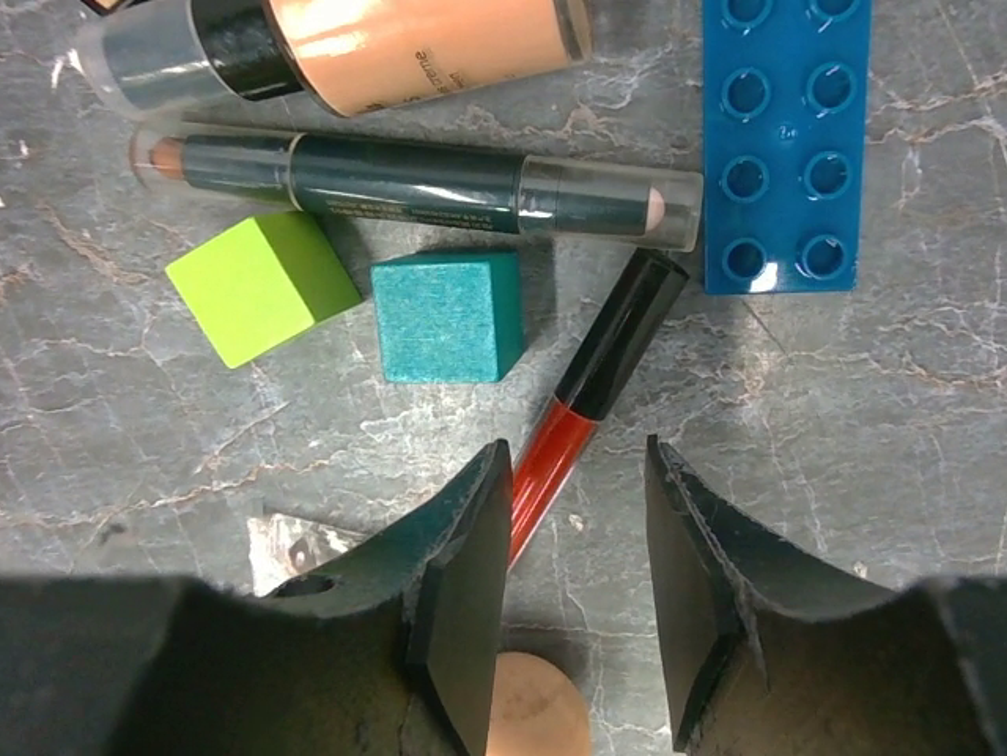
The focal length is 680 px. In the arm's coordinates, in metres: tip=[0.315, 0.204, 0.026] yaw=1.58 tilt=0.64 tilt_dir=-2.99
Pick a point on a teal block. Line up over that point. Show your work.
Teal block: at (447, 298)
Spot straight below the gripper: (581, 445)
Offset right in the picture: about -0.026 m
Offset up in the picture: about 0.035 m
Picture right, in the arm's axes = (cos(yaw), sin(yaw)) = (cos(1.58), sin(1.58)) = (-0.009, 1.000)
Picture up, in the arm's axes = (-sin(yaw), cos(yaw)) = (-1.000, -0.009)
Move = offset right * picture right + offset up * picture up = -0.026 * (-0.009, 1.000) + 0.035 * (-1.000, -0.009) = (-0.035, -0.026) m
Goal = tip + move = (0.315, 0.204) + (-0.035, -0.026) = (0.280, 0.178) m
Length of the move = sqrt((-0.035)^2 + (-0.026)^2) = 0.044 m
Lined up before the move (within 0.02 m)? 0.044 >= 0.02, so no
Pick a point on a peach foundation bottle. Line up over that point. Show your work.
Peach foundation bottle: at (178, 54)
Spot straight below the gripper: (581, 445)
Offset right in the picture: about -0.073 m
Offset up in the picture: about 0.081 m
Picture right, in the arm's axes = (cos(yaw), sin(yaw)) = (cos(1.58), sin(1.58)) = (-0.009, 1.000)
Picture up, in the arm's axes = (-sin(yaw), cos(yaw)) = (-1.000, -0.009)
Move = offset right * picture right + offset up * picture up = -0.073 * (-0.009, 1.000) + 0.081 * (-1.000, -0.009) = (-0.080, -0.074) m
Goal = tip + move = (0.315, 0.204) + (-0.080, -0.074) = (0.235, 0.130) m
Length of the move = sqrt((-0.080)^2 + (-0.074)^2) = 0.109 m
Lined up before the move (within 0.02 m)? 0.109 >= 0.02, so no
